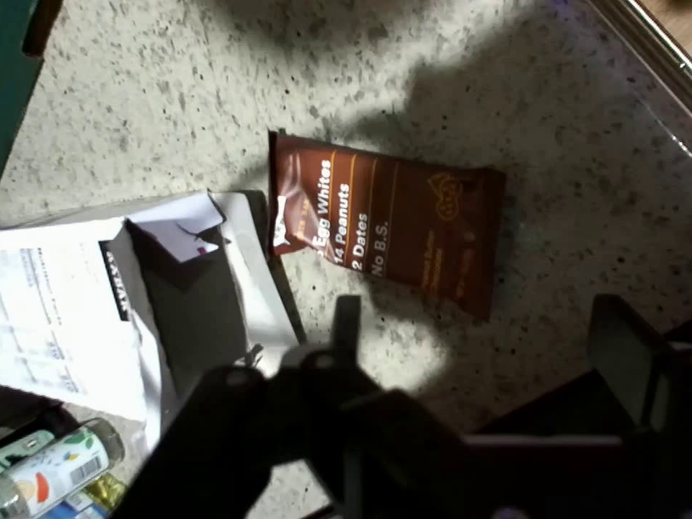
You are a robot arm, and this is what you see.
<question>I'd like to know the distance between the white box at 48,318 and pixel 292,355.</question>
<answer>approximately 6.2 in</answer>
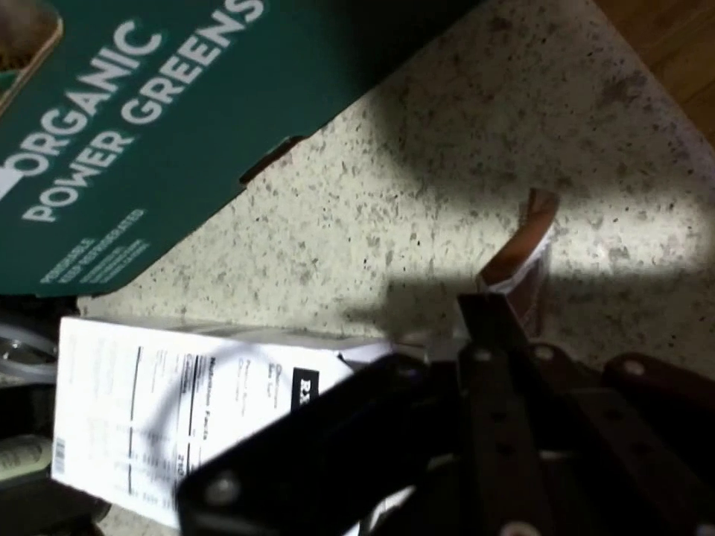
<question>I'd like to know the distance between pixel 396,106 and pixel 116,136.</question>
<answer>approximately 6.4 in</answer>
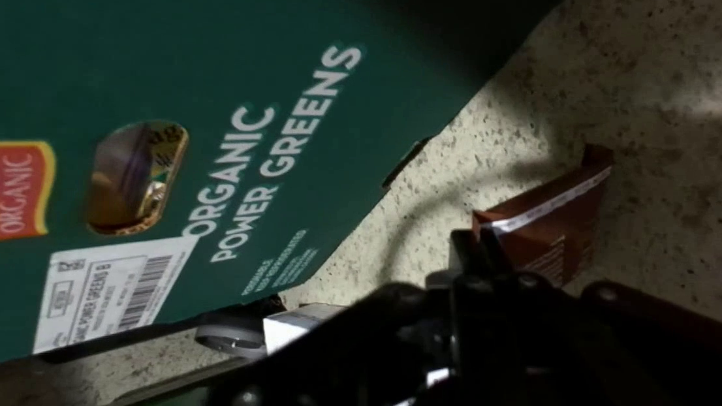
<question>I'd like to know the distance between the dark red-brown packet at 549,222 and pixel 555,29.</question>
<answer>approximately 5.0 in</answer>
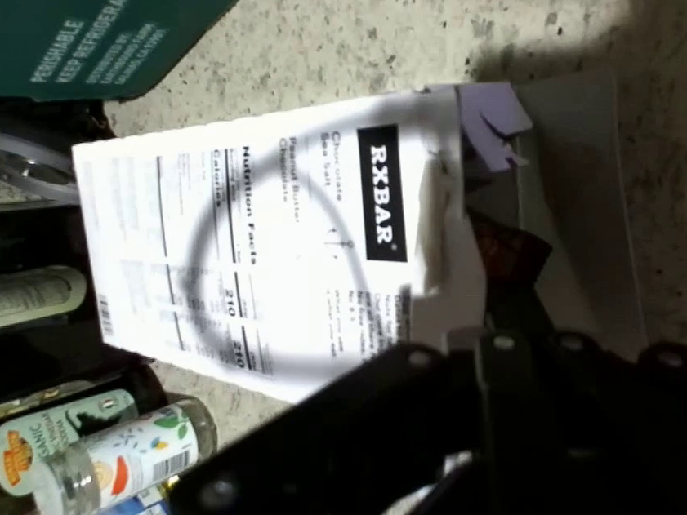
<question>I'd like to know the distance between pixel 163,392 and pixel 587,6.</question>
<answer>approximately 15.8 in</answer>
